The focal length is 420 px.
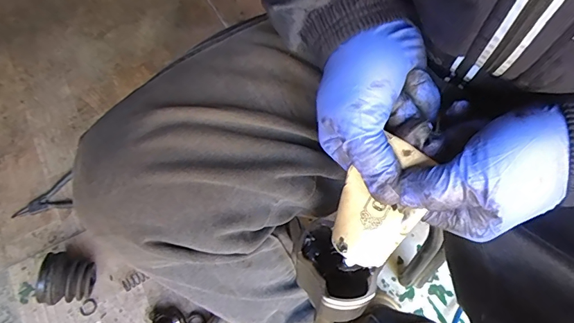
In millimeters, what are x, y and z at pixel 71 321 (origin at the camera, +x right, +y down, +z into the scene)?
(-378, 281, 730)

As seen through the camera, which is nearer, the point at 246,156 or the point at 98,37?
the point at 246,156

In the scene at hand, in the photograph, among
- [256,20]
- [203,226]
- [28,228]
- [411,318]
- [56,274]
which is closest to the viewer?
[203,226]

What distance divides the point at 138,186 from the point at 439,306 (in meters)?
0.626

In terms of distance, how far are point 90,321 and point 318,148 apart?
1.997 feet

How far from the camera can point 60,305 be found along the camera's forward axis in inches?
29.04

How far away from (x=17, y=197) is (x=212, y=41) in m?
0.738

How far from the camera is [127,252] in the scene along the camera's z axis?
12.05 inches

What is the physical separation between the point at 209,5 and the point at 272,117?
919 millimetres

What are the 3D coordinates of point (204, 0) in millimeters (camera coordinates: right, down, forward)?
(-225, -441, 1139)

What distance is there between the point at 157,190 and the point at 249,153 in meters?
0.070

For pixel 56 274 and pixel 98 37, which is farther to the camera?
pixel 98 37

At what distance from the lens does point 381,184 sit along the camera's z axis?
264 millimetres

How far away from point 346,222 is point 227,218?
0.292ft

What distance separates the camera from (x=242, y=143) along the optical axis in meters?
0.301

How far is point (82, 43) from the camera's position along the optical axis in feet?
3.583

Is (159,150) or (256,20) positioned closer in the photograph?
(159,150)

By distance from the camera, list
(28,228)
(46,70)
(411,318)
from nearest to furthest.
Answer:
1. (411,318)
2. (28,228)
3. (46,70)

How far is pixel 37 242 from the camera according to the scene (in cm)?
80.9

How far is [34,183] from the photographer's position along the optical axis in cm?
89.2

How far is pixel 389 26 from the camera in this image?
27.1cm

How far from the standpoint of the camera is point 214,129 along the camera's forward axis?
0.294 meters

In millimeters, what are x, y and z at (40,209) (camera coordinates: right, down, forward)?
(-497, 97, 841)
